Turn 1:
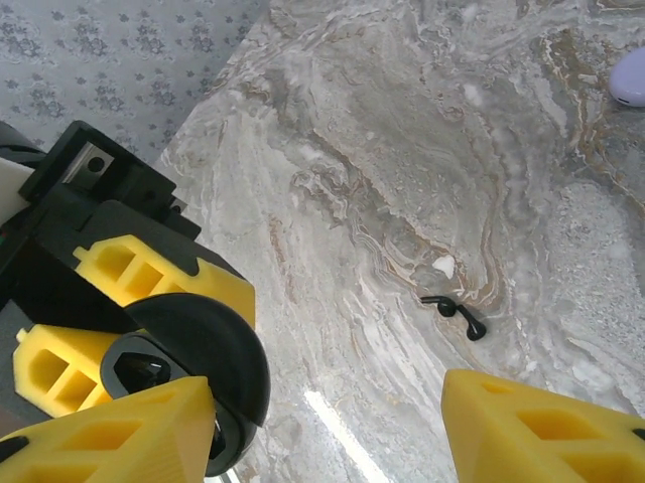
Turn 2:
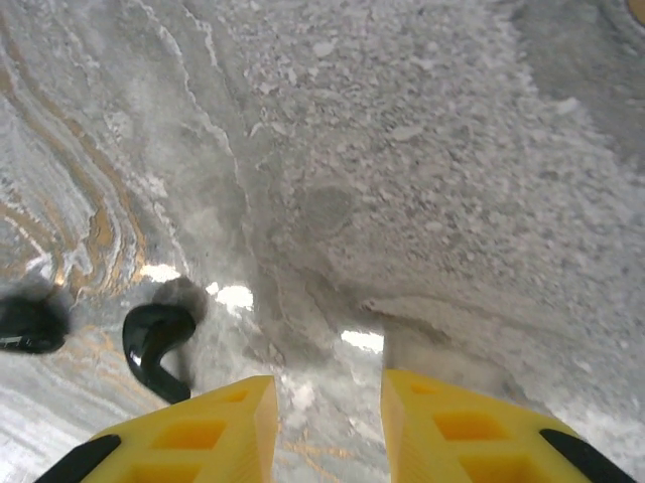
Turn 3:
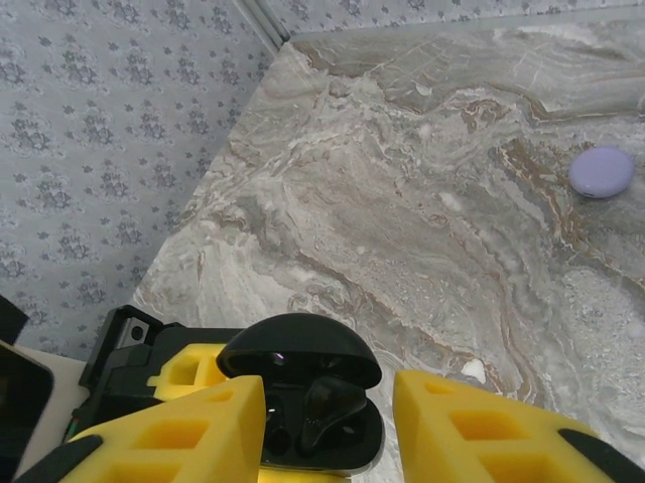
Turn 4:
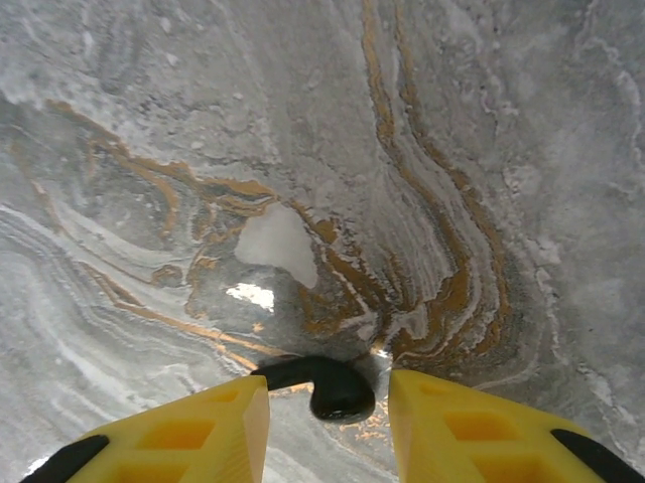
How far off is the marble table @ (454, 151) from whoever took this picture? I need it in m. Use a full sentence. In camera coordinates, the marble table @ (454, 151) has a depth of 0.078 metres.
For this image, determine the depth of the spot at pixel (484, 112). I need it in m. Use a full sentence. The estimated depth of the spot at pixel (484, 112) from the camera is 0.074 metres.
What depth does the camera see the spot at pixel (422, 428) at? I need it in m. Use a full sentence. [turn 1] Measured from the camera, the spot at pixel (422, 428) is 0.318 metres away.
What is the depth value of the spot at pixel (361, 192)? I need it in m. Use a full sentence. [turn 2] In camera coordinates, the spot at pixel (361, 192) has a depth of 0.084 metres.
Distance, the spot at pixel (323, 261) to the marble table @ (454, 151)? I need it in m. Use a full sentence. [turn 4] A string stretched from the spot at pixel (323, 261) to the marble table @ (454, 151) would measure 0.037 metres.
